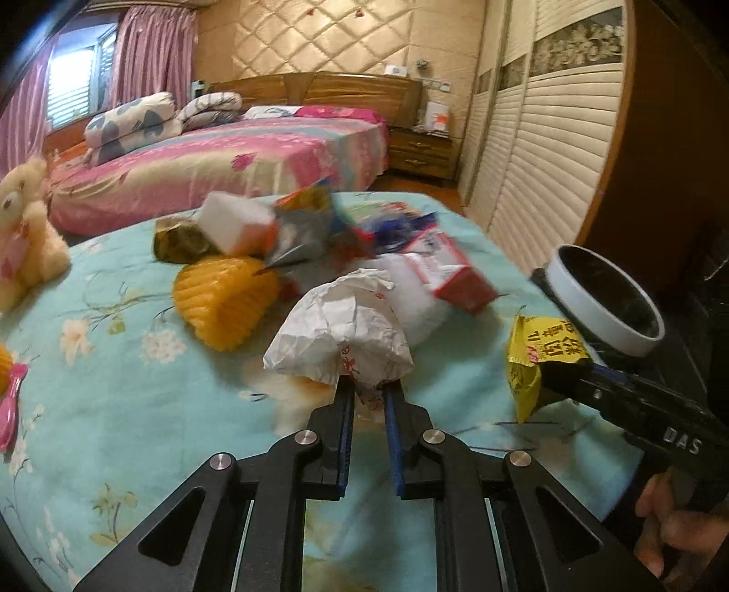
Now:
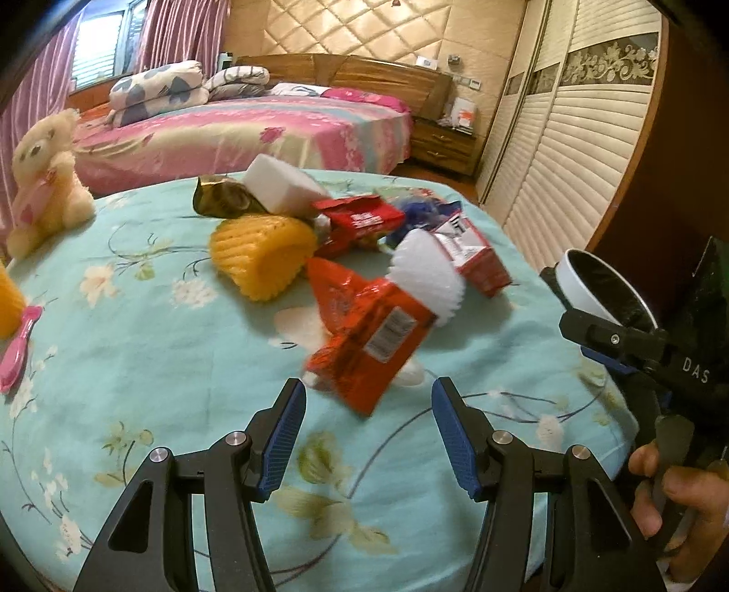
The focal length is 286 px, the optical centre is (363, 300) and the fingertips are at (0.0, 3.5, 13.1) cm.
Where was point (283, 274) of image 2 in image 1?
[246, 320]
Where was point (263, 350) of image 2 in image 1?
[233, 404]
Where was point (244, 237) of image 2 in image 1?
[202, 285]
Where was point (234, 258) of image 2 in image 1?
[194, 309]
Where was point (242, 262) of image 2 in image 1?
[201, 314]
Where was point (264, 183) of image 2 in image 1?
[217, 224]
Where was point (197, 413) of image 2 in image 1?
[175, 474]
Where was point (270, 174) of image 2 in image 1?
[222, 214]
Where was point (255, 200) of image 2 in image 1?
[212, 242]
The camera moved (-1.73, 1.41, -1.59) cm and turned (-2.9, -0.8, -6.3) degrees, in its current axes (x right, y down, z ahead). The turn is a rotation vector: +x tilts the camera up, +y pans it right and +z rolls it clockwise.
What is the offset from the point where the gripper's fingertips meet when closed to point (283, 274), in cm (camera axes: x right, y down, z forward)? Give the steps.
Match in image 1: (246, 320)
Lens distortion: too large to triangulate
Depth by eye ≈ 19.4 cm
Right of the camera ≈ -5.6 cm
Down from the camera ≈ -1.8 cm
Offset = (right, down, depth) - fingertips = (-5.6, -1.8, 19.4) - (0.0, 3.5, 13.1) = (-5.6, -5.3, 6.3) cm
Would closing now pinch that exact spot? no
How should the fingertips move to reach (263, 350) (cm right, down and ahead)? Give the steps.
Match in image 1: (233, 404)
Lens distortion: too large to triangulate
Depth by eye ≈ 16.3 cm
Right of the camera ≈ -6.0 cm
Down from the camera ≈ 3.0 cm
Offset = (right, down, depth) - fingertips = (-6.0, 3.0, 16.3) - (0.0, 3.5, 13.1) = (-6.0, -0.5, 3.2) cm
Would closing now pinch that exact spot? no
